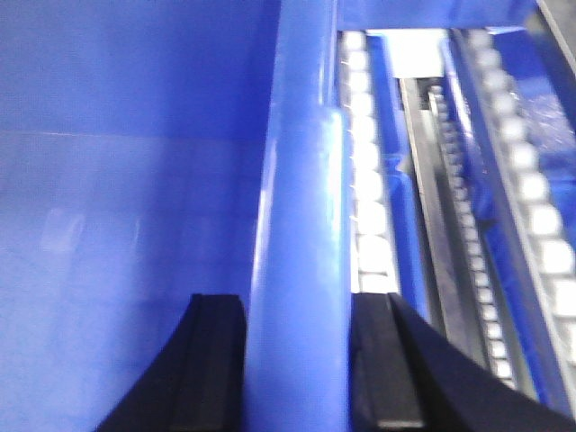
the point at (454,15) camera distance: 52 centimeters
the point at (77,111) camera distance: 29 centimeters
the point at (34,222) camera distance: 29 centimeters
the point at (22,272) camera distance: 27 centimeters
